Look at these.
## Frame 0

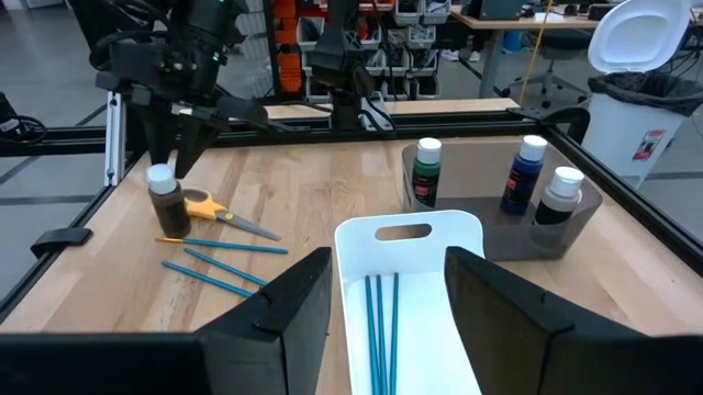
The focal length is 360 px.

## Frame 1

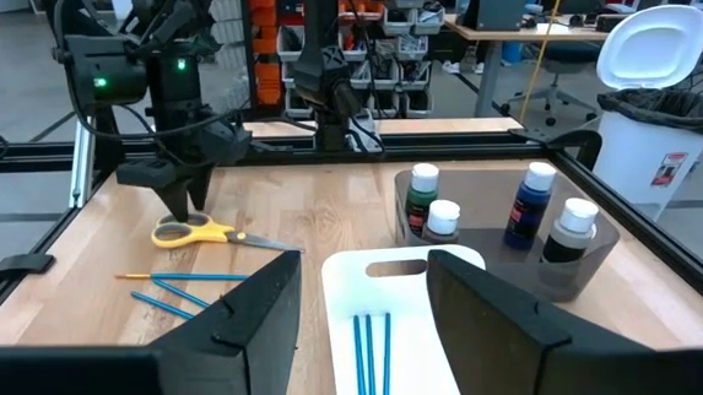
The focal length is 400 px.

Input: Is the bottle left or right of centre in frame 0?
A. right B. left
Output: B
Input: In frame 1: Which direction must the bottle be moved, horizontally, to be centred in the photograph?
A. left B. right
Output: A
